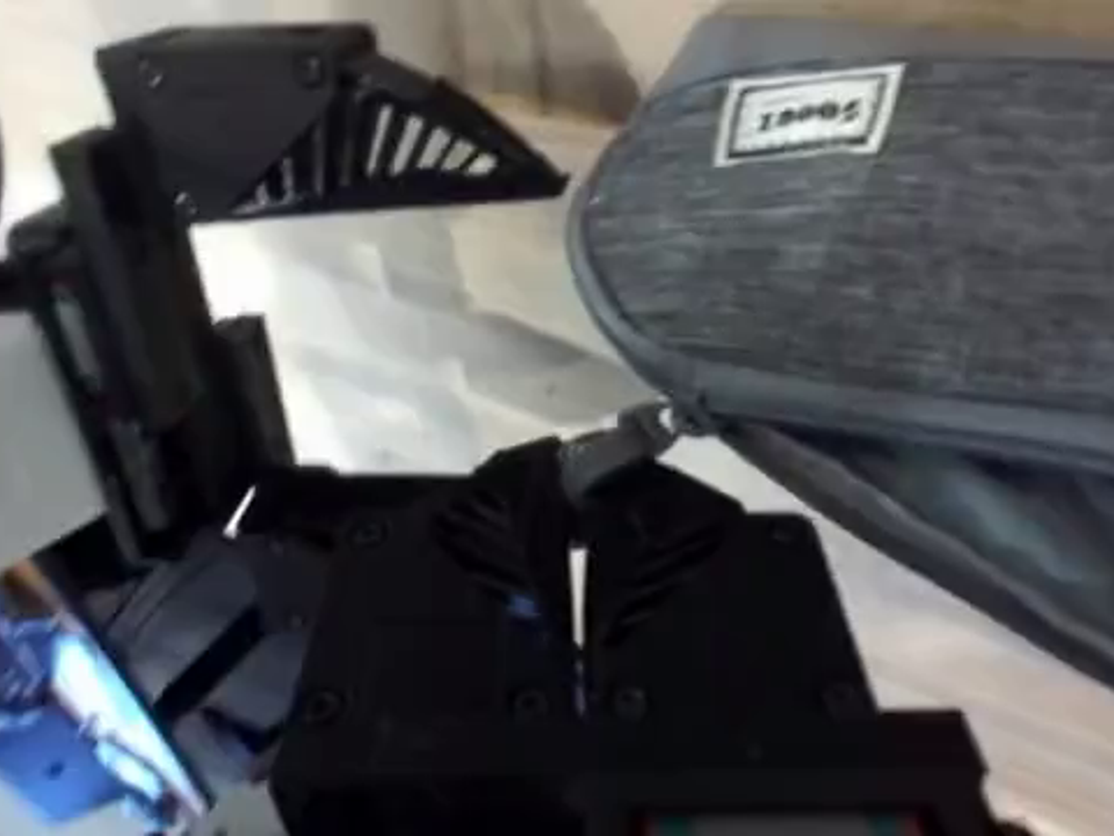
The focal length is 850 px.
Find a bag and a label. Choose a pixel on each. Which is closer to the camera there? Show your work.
Bag: at (936, 244), depth ≈ 14.6 cm
Label: at (811, 114), depth ≈ 17.2 cm
Depths: 14.6 < 17.2
Closer: bag
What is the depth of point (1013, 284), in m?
0.137
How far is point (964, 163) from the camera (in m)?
0.150
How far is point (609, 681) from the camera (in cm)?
11.4
